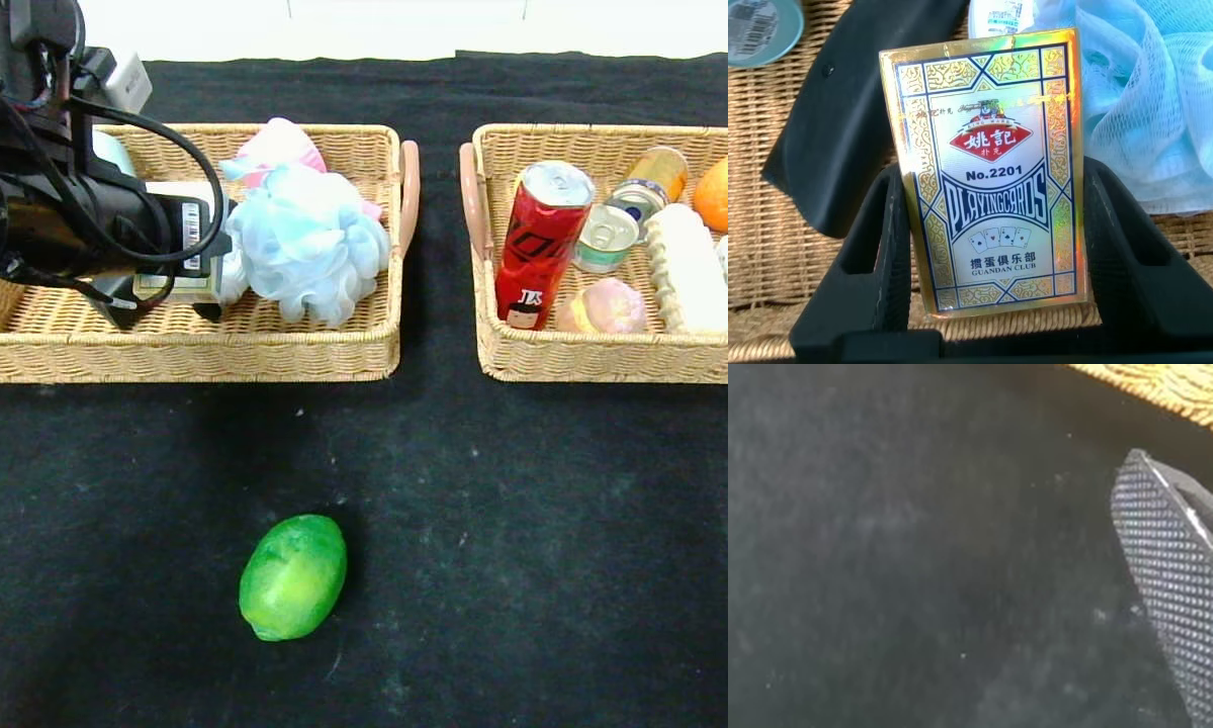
Please determine how far apart pixel x=839, y=701 and pixel x=847, y=650 are.
1: 36 millimetres
2: 20 millimetres
3: 66 millimetres
2: 20 millimetres
Depth to pixel x=1017, y=726, please.
1: 267 millimetres
2: 381 millimetres
1: 267 millimetres
How far is pixel x=1017, y=726 from pixel x=1110, y=572?
1: 69 millimetres
2: 239 millimetres
3: 37 millimetres
4: 128 millimetres
1: 69 millimetres
Estimate how far from the lens pixel x=839, y=701 is.
1: 59 millimetres
2: 97 millimetres
3: 162 millimetres
4: 270 millimetres
4: 270 millimetres
What's the spatial distance between pixel x=1019, y=635 and pixel x=1093, y=383?
1: 45 millimetres
2: 71 millimetres
3: 181 millimetres
4: 113 millimetres
4: 113 millimetres
Pixel x=847, y=650 — depth?
1: 390 millimetres
2: 196 millimetres
3: 276 millimetres
3: 276 millimetres
Pixel x=1201, y=646 is how far from the camera?
1: 55 millimetres
2: 105 millimetres
3: 28 millimetres
4: 15 millimetres
2: 105 millimetres
